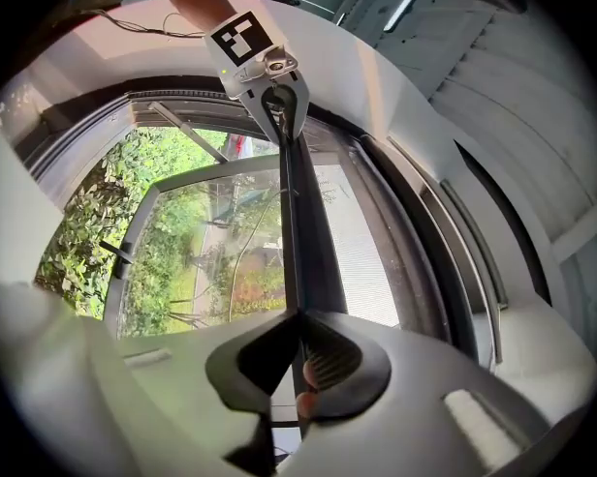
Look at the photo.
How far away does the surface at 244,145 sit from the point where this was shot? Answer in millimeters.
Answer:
The surface at 244,145 sits about 430 millimeters away.
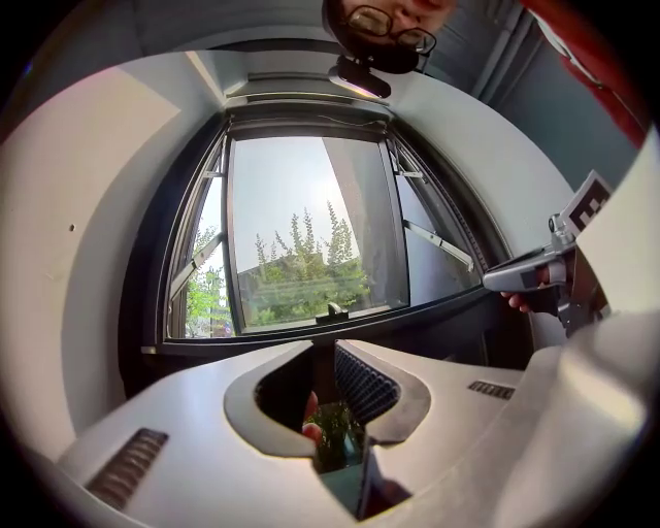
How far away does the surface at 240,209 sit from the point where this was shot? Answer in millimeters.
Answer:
The surface at 240,209 sits about 500 millimeters away.
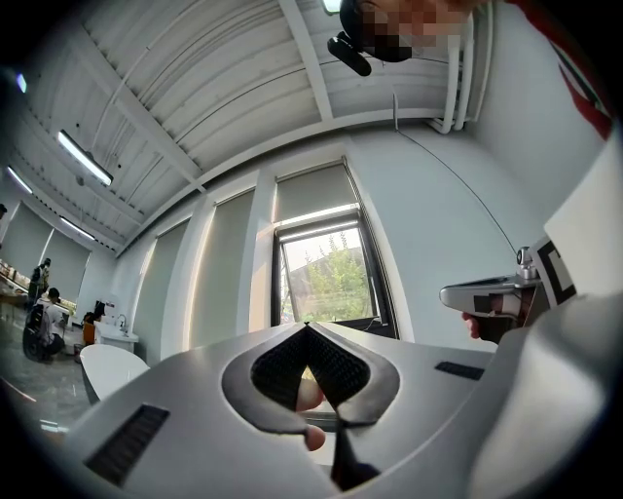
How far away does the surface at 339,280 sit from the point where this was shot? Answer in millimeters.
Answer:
The surface at 339,280 sits about 1181 millimeters away.
